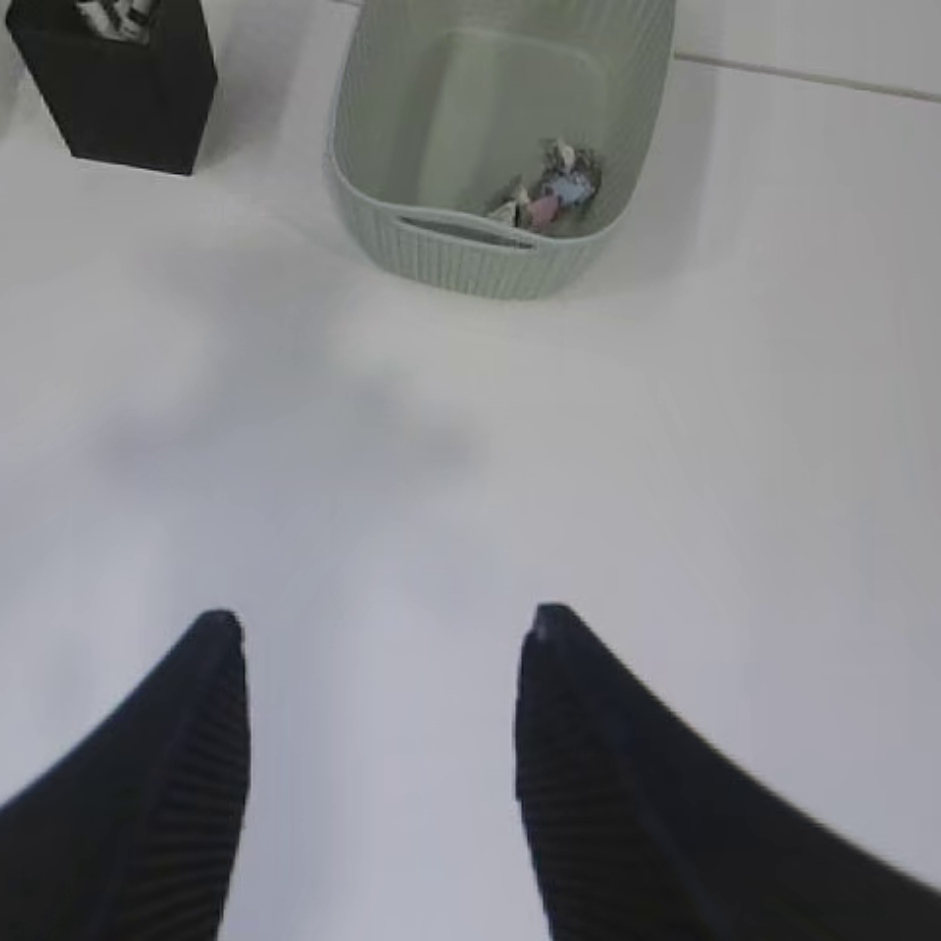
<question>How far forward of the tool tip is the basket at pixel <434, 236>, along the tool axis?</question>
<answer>Around 35.8 centimeters to go.</answer>
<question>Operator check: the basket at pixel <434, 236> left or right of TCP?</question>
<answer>It's right for the basket at pixel <434, 236>.</answer>
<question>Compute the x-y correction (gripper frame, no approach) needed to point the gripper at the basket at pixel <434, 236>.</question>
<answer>You'd move 3.2 centimeters to the right and 3.2 centimeters down.</answer>
